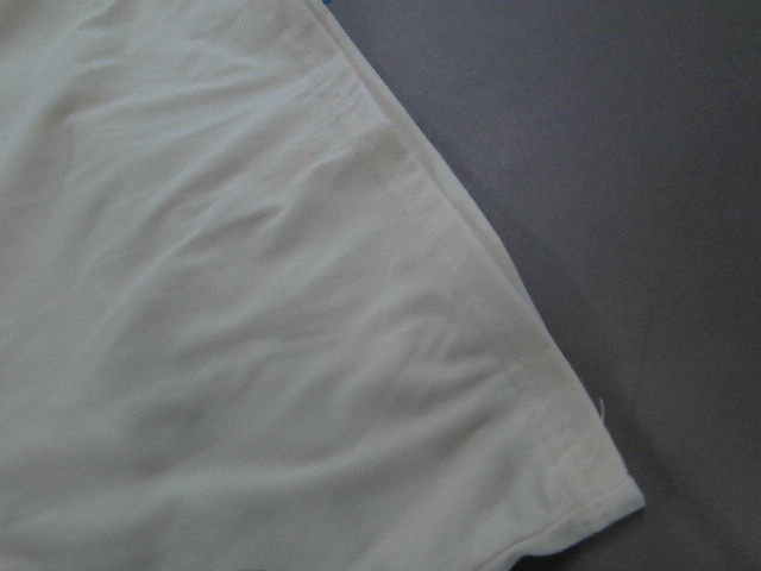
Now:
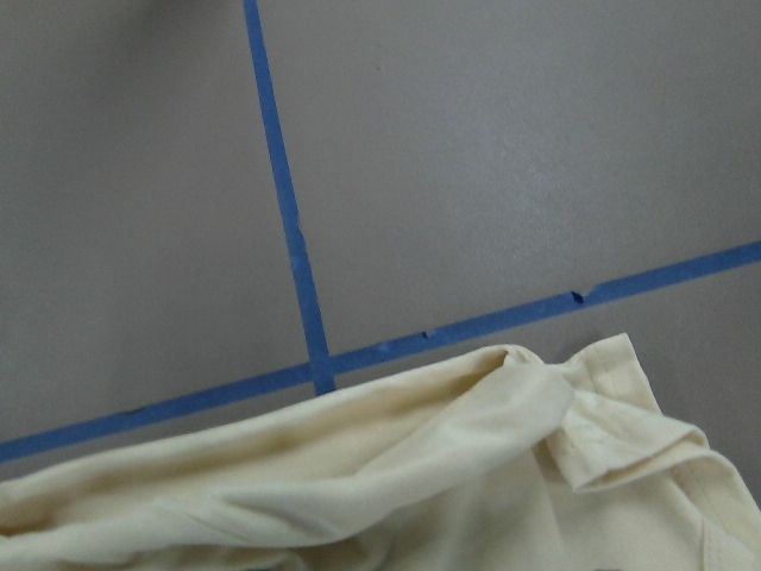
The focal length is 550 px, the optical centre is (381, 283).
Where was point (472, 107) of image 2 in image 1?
out of view
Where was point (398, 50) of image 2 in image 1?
out of view
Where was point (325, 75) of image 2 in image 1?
out of view
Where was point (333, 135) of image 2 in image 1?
out of view
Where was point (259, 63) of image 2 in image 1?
out of view
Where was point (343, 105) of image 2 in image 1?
out of view
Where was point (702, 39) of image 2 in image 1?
out of view
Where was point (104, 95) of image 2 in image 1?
out of view
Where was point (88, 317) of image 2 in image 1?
out of view
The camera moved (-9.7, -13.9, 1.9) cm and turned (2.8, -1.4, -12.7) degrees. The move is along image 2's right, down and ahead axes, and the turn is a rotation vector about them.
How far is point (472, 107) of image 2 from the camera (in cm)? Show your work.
Match in image 1: out of view, so can't triangulate
Estimated depth: about 32.5 cm
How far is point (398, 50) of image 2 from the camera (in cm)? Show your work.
Match in image 1: out of view, so can't triangulate
Estimated depth: about 35.5 cm
